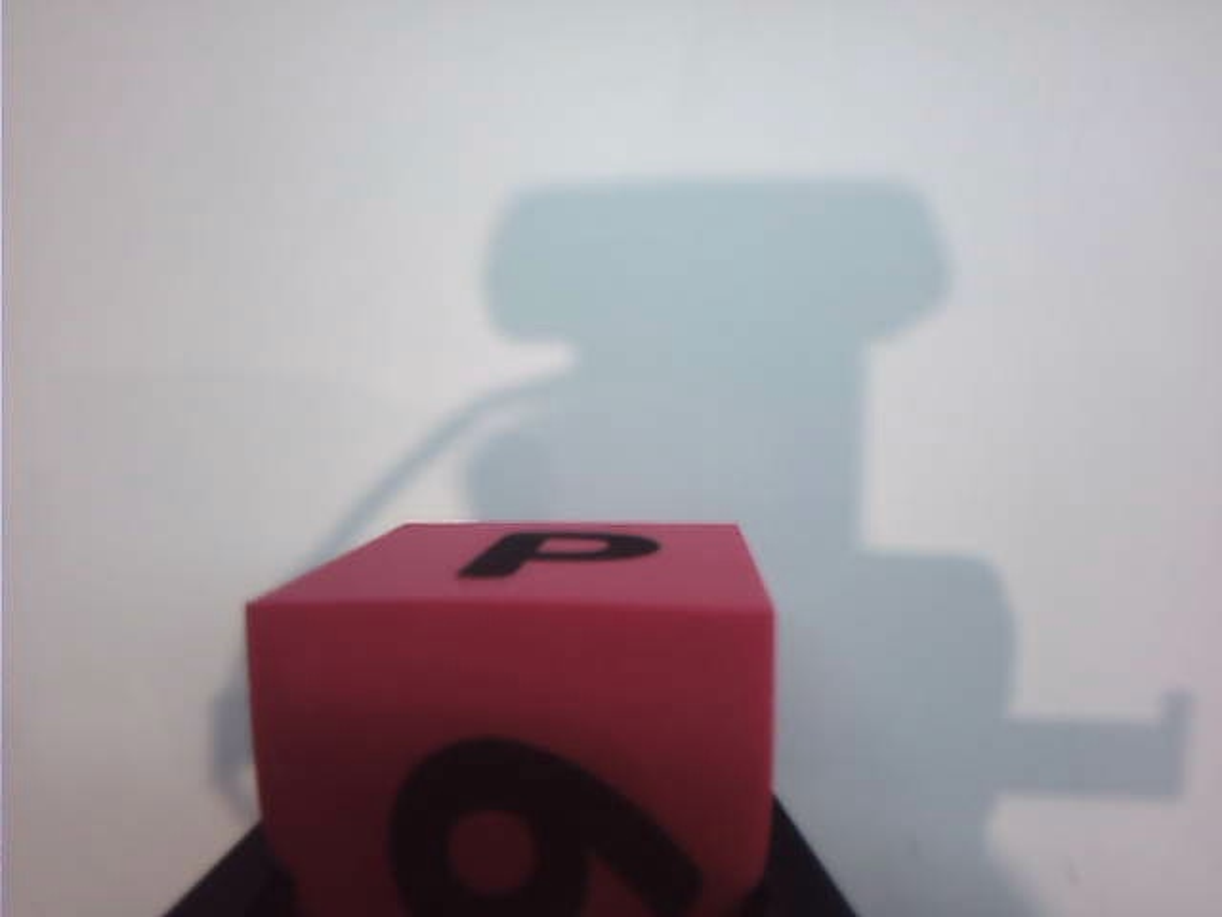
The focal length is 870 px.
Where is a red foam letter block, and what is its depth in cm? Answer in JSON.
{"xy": [510, 717], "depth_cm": 7.8}
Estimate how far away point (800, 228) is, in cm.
15.6
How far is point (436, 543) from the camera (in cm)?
12.4
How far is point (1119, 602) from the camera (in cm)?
15.6
